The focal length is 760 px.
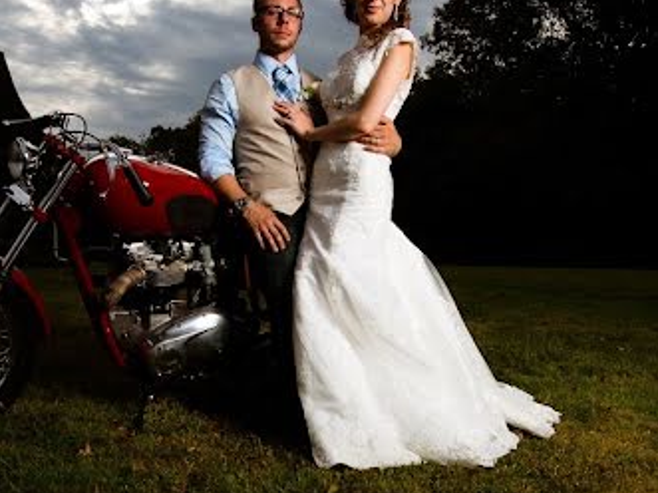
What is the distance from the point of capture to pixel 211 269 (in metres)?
3.94

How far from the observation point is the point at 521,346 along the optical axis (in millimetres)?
6484

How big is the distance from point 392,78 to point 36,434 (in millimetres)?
2408

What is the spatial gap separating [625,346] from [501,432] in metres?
3.55

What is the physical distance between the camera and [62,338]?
6284mm

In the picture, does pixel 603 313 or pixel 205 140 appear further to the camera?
pixel 603 313

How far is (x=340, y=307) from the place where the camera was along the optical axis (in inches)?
143

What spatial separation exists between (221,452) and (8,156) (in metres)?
1.68

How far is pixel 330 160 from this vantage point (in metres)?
3.76

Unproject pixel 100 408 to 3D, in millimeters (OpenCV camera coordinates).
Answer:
(-1239, 879, 4200)

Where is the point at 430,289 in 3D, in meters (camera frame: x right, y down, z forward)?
(0.52, 0.21, 3.87)

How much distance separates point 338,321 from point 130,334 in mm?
1044

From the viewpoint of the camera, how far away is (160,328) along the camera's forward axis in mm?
3758

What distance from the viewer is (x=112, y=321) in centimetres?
380

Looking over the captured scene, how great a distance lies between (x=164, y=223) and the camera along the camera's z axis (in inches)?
145

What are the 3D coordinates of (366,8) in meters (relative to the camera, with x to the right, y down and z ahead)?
(0.19, -1.13, 3.59)

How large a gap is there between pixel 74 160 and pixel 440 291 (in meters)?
1.93

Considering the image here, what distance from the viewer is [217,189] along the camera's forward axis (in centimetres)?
372

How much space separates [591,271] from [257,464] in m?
11.7

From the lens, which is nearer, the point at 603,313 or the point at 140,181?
the point at 140,181
